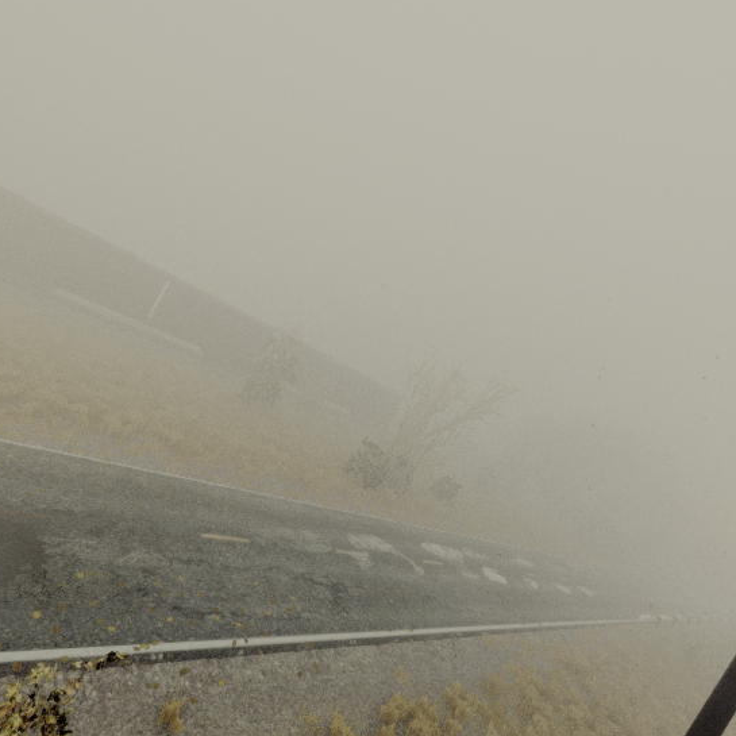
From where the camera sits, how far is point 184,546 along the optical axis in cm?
1149

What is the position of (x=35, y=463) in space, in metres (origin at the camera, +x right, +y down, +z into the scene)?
(-8.62, 2.50, 11.85)

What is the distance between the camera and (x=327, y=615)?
1184cm

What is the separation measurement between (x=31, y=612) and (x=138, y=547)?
2.83 m

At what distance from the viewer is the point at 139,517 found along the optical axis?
1171cm

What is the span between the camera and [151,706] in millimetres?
7436

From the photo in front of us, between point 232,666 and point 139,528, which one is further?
point 139,528

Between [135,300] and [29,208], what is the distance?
7.50 metres

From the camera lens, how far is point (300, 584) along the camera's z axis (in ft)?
41.1

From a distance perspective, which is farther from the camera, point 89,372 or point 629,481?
point 629,481

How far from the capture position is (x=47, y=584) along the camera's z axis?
8.43m

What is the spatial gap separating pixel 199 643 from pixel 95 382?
14599mm

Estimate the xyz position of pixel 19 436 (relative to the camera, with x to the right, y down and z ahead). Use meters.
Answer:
(-10.02, 1.99, 13.14)

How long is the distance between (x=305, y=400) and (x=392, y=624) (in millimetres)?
27714

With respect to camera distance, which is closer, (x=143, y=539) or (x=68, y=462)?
(x=143, y=539)

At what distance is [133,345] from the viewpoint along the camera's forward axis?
101 ft

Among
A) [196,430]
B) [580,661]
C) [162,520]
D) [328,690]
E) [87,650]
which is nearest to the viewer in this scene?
[87,650]

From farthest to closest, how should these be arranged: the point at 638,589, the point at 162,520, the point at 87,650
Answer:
the point at 638,589, the point at 162,520, the point at 87,650

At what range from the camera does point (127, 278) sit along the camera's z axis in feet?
98.8
